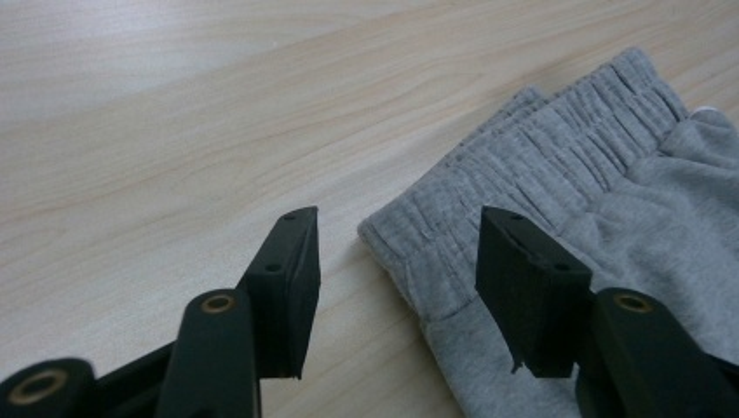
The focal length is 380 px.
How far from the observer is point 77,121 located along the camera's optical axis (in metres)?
0.156

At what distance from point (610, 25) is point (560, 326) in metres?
0.247

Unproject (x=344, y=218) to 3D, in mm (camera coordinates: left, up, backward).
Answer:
(11, -4, -165)

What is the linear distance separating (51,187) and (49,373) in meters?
0.124

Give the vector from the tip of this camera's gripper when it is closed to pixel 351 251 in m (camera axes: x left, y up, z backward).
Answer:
(0.017, -0.011, -0.047)

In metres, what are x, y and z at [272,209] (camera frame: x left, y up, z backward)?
(0.041, 0.000, -0.160)

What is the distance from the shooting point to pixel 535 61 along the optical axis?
0.216m

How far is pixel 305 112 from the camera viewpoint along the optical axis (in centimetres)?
17.8

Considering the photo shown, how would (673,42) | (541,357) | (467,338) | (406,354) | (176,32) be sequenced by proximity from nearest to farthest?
1. (541,357)
2. (467,338)
3. (406,354)
4. (176,32)
5. (673,42)

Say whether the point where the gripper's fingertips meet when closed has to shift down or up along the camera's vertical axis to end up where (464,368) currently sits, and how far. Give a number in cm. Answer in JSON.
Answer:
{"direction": "down", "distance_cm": 4.7}

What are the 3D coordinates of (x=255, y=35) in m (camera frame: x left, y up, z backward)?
(0.056, 0.086, -0.186)

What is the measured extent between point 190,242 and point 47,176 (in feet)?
0.201

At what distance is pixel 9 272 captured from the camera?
5.30 inches

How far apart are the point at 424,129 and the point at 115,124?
137mm

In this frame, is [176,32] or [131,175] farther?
[176,32]

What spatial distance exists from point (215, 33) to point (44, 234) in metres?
0.113

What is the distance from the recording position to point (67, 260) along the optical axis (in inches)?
5.48

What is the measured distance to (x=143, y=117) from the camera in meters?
0.162

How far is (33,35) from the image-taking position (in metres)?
0.164

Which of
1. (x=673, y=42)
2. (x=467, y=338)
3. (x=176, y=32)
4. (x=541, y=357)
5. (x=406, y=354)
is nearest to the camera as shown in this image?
(x=541, y=357)

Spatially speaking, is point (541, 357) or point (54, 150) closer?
point (541, 357)

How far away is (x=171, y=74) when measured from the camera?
17.1 cm

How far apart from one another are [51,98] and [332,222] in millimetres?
128

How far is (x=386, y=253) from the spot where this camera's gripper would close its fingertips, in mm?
32

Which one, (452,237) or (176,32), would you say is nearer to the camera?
(452,237)

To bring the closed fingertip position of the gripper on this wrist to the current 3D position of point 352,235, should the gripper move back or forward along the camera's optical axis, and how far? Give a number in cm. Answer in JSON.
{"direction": "forward", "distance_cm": 5.0}

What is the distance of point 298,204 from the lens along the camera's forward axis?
16.3 centimetres
